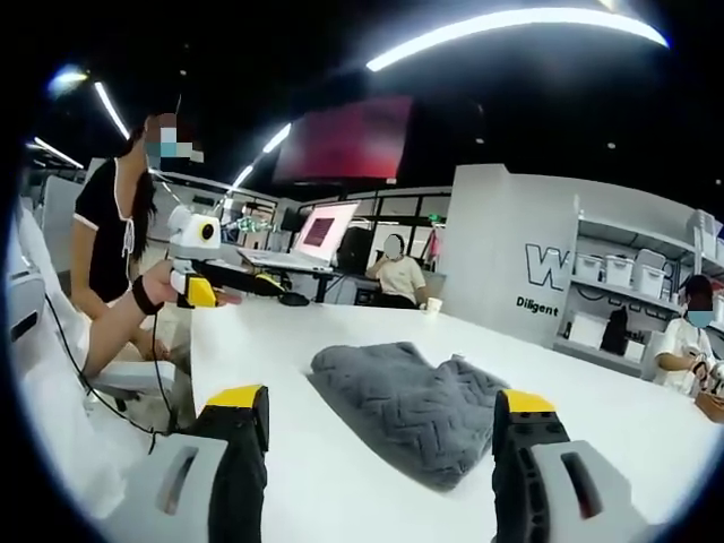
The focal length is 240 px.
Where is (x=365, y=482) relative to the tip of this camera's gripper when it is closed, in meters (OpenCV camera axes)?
(-0.019, 0.114, 0.023)

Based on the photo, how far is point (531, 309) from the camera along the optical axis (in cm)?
227.2

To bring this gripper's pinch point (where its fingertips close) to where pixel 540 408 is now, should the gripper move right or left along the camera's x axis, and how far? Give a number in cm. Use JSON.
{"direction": "right", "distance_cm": 5.5}

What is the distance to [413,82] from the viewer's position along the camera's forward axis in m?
1.70

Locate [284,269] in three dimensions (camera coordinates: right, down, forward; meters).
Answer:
(-0.260, -0.037, 0.653)

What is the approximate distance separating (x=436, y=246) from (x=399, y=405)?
2.78 metres

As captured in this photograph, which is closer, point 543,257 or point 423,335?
point 423,335

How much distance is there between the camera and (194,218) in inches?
9.82

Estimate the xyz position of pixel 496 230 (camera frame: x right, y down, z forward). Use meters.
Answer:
(1.439, -0.625, 2.547)

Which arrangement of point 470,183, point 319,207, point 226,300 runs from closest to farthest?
point 226,300 < point 319,207 < point 470,183

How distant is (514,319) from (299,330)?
2612 mm

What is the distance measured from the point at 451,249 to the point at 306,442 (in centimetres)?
294.6

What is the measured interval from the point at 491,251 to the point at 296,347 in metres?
2.68

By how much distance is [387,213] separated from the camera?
15.227 ft

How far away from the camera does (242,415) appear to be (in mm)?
73

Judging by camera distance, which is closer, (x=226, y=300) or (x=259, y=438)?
(x=259, y=438)

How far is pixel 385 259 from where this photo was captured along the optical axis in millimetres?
2456

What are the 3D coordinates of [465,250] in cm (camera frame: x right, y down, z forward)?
(110.9, -39.4, 277.8)

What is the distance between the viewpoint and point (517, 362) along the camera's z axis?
58.7 cm

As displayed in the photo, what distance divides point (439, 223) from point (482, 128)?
5.943 ft

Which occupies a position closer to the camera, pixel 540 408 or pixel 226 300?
pixel 540 408

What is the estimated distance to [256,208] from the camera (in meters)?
5.20

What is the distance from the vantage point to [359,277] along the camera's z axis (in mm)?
2484

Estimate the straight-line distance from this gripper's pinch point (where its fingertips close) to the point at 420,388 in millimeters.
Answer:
143

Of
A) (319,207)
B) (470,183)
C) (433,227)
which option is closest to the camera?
(319,207)

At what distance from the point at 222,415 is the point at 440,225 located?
389.7 cm

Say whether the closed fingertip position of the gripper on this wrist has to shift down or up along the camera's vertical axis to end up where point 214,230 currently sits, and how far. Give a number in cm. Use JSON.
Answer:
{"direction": "up", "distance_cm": 12.9}
